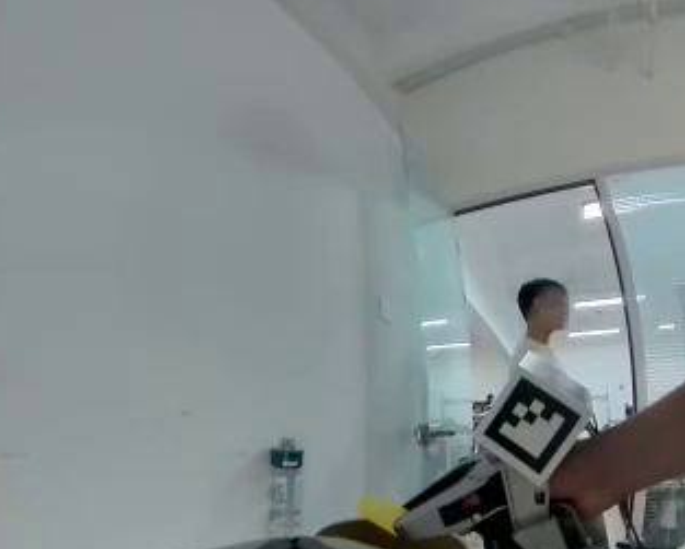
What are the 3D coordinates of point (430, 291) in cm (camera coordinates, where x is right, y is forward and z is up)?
(42.1, 162.2, -7.5)

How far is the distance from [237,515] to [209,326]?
0.373 meters

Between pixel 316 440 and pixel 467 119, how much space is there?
2372 mm

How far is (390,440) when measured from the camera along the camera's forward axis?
102.2 cm

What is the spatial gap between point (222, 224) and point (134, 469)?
19.69 inches

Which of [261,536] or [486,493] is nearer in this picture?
[486,493]

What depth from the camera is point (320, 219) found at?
98.7 centimetres

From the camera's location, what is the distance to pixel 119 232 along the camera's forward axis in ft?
1.594

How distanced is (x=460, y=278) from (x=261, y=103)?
5.358 ft

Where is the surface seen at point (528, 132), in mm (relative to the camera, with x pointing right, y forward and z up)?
(1242, 2194, 1004)

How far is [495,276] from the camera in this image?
3.654 m

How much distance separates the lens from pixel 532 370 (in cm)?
22.3

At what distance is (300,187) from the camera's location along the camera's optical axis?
3.115 feet

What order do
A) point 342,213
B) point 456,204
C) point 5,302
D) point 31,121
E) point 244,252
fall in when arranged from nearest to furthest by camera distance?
point 5,302 → point 31,121 → point 244,252 → point 342,213 → point 456,204

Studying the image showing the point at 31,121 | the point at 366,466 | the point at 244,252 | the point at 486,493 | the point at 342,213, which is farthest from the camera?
the point at 342,213

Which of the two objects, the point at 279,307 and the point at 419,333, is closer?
the point at 279,307

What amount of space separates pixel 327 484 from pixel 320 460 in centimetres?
7.3

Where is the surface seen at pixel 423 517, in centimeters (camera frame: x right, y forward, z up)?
(7.8, 23.0, -20.0)

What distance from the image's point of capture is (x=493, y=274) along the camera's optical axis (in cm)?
362.3

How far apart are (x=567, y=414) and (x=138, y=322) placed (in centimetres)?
55.4

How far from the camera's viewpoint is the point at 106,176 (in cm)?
49.4

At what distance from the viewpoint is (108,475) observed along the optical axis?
1.118ft
